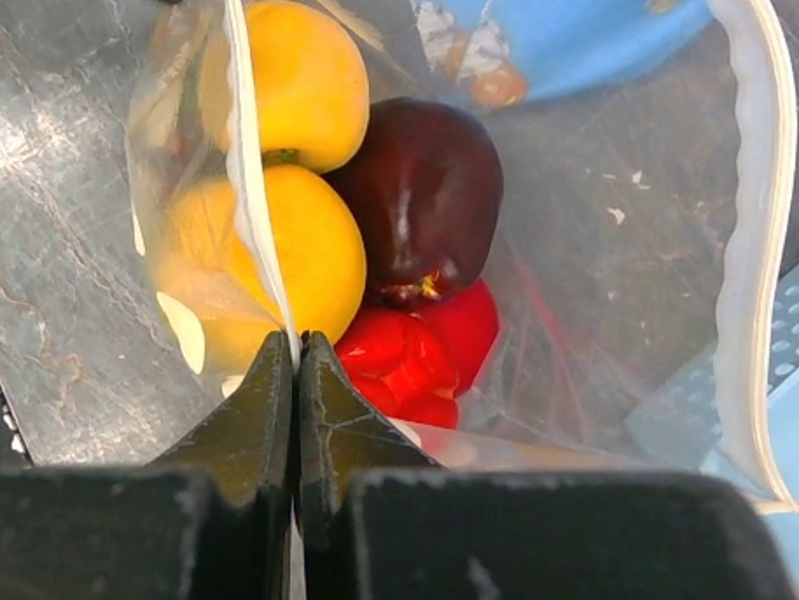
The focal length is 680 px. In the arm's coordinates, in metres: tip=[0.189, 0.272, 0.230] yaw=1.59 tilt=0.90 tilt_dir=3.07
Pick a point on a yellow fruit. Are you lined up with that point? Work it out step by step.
Yellow fruit: pixel (308, 63)
Where the gripper would land if lowered vertically: (254, 298)
Error right in the image ~ 0.012 m
Error up in the image ~ 0.082 m
Image right, in the arm's axes = (cos(yaw), sin(yaw)) = (cos(1.59), sin(1.59)) = (-0.019, 1.000)
Image up, in the arm's axes = (-sin(yaw), cos(yaw)) = (-1.000, -0.019)
Move = error right * image right + error up * image up = 0.012 * (-0.019, 1.000) + 0.082 * (-1.000, -0.019) = (-0.082, 0.010) m
Goal = tip + move = (0.189, 0.272) + (-0.082, 0.010) = (0.107, 0.282) m
Length of the move = sqrt((-0.082)**2 + 0.010**2) = 0.083 m
Lined up (within 0.02 m)? 0.083 >= 0.02, so no
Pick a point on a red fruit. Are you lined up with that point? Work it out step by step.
Red fruit: pixel (420, 186)
Where the gripper would land if lowered vertically: (254, 298)
Error right in the image ~ 0.055 m
Error up in the image ~ 0.045 m
Image right, in the arm's axes = (cos(yaw), sin(yaw)) = (cos(1.59), sin(1.59)) = (-0.019, 1.000)
Image up, in the arm's axes = (-sin(yaw), cos(yaw)) = (-1.000, -0.019)
Move = error right * image right + error up * image up = 0.055 * (-0.019, 1.000) + 0.045 * (-1.000, -0.019) = (-0.046, 0.054) m
Goal = tip + move = (0.189, 0.272) + (-0.046, 0.054) = (0.143, 0.326) m
Length of the move = sqrt((-0.046)**2 + 0.054**2) = 0.071 m
Lined up (within 0.02 m)? 0.071 >= 0.02, so no
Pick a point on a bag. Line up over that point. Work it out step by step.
Bag: pixel (649, 160)
Where the gripper would land if lowered vertically: (254, 298)
Error right in the image ~ 0.228 m
Error up in the image ~ 0.078 m
Image right, in the arm's axes = (cos(yaw), sin(yaw)) = (cos(1.59), sin(1.59)) = (-0.019, 1.000)
Image up, in the arm's axes = (-sin(yaw), cos(yaw)) = (-1.000, -0.019)
Move = error right * image right + error up * image up = 0.228 * (-0.019, 1.000) + 0.078 * (-1.000, -0.019) = (-0.082, 0.227) m
Goal = tip + move = (0.189, 0.272) + (-0.082, 0.227) = (0.107, 0.499) m
Length of the move = sqrt((-0.082)**2 + 0.227**2) = 0.241 m
Lined up to begin with (within 0.02 m)? 0.241 >= 0.02, so no
